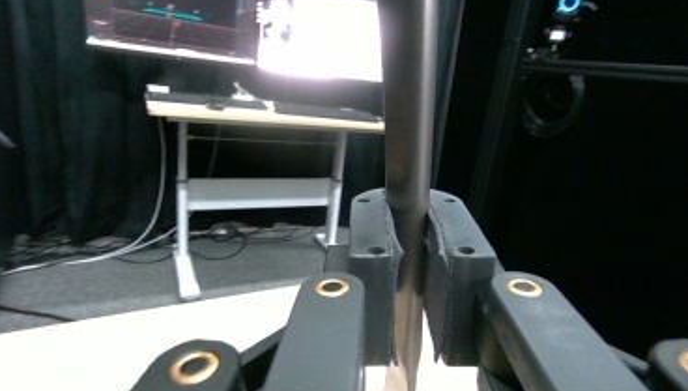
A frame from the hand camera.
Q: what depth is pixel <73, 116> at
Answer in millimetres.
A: Maybe 1764 mm.
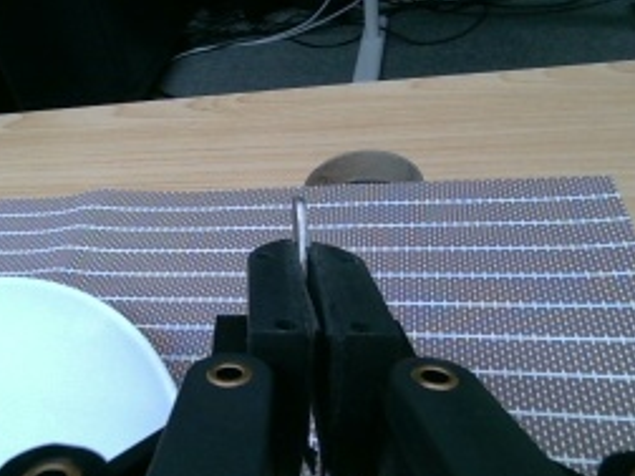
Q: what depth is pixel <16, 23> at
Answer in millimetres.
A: Maybe 1216 mm.
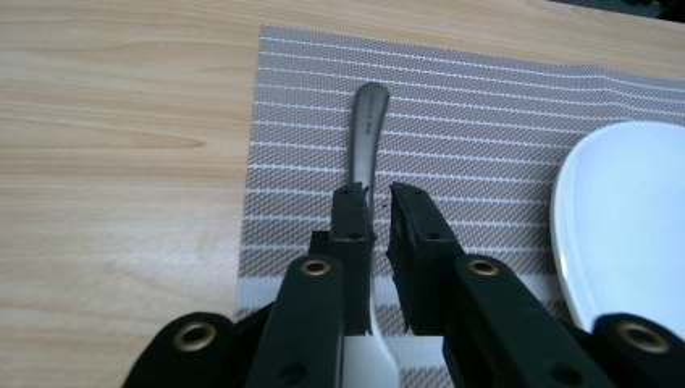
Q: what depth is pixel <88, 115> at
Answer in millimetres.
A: Maybe 153 mm.
